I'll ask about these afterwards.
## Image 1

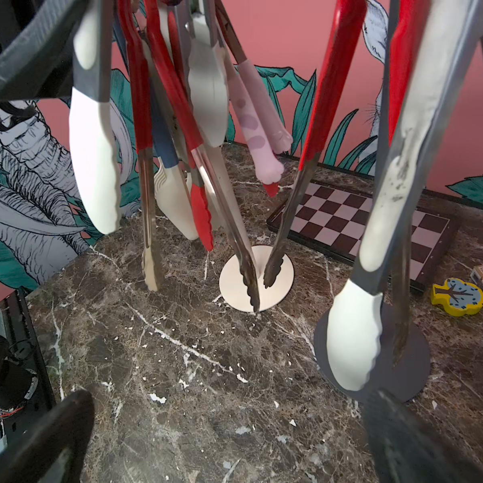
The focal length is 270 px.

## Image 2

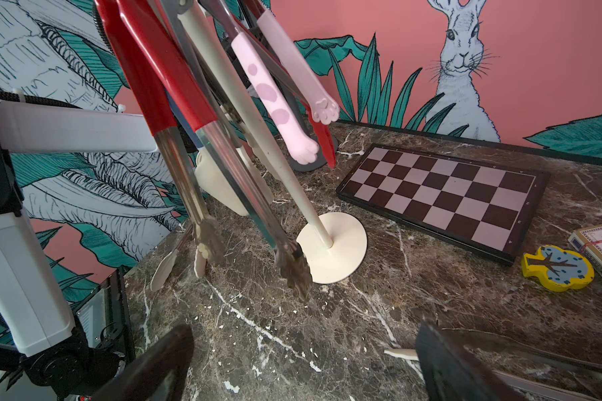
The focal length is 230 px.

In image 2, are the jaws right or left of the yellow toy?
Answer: left
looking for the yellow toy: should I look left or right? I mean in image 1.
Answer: right
